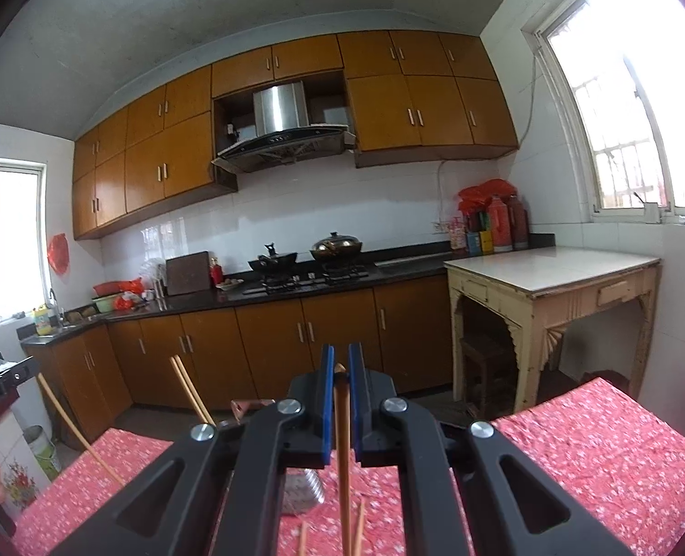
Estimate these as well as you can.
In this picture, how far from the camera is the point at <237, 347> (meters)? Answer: Approx. 1.46 metres.
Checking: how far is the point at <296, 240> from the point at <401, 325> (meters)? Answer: Approx. 0.95 metres.
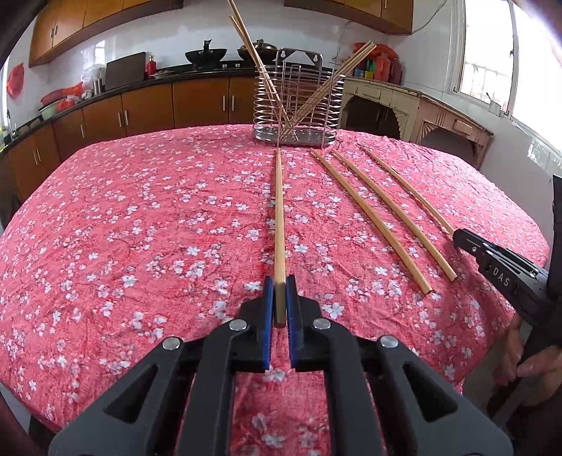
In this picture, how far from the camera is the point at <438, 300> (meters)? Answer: Approx. 0.13 metres.
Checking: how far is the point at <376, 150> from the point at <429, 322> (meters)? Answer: Approx. 0.35 metres.
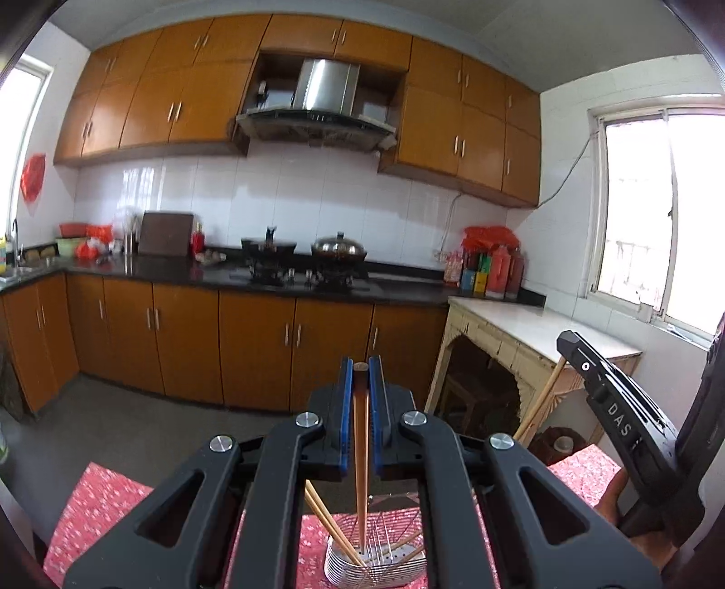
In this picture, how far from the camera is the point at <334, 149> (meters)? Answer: Approx. 1.65 metres.
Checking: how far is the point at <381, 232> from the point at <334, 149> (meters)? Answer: Approx. 0.64 metres.
